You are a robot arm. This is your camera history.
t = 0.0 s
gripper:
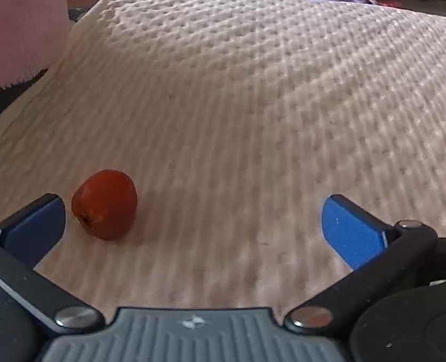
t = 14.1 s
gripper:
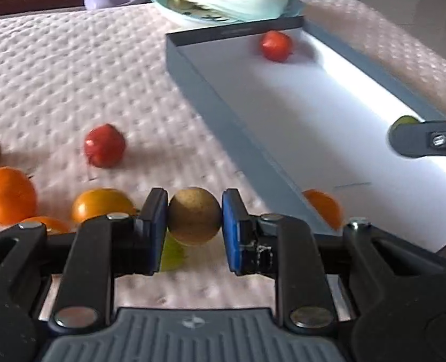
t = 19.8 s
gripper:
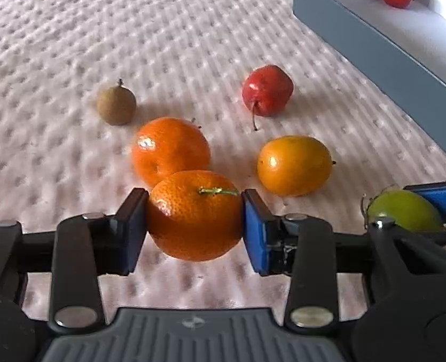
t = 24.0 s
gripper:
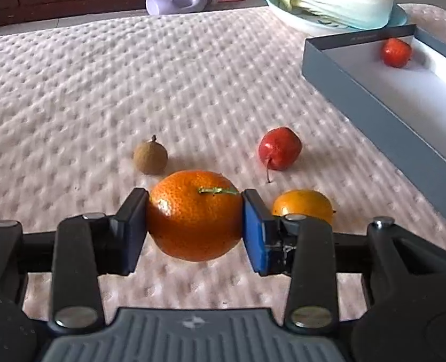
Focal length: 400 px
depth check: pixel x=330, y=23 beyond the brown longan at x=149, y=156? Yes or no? yes
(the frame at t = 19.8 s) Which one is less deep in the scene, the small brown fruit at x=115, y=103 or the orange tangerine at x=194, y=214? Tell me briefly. Looks like the orange tangerine.
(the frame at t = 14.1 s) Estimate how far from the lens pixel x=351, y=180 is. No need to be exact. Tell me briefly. It's roughly 12 inches from the lens.
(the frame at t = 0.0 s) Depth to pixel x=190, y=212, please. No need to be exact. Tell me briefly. The depth is 9 inches.
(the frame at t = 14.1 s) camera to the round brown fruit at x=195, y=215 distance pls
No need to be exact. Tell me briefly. Its depth is about 6 inches.
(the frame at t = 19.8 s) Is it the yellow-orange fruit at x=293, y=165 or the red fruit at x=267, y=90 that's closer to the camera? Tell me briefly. The yellow-orange fruit is nearer.
